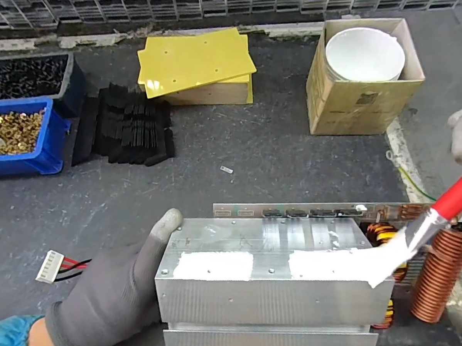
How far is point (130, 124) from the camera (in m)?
0.393
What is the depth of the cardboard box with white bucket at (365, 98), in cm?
38.0
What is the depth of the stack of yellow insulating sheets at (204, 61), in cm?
43.4
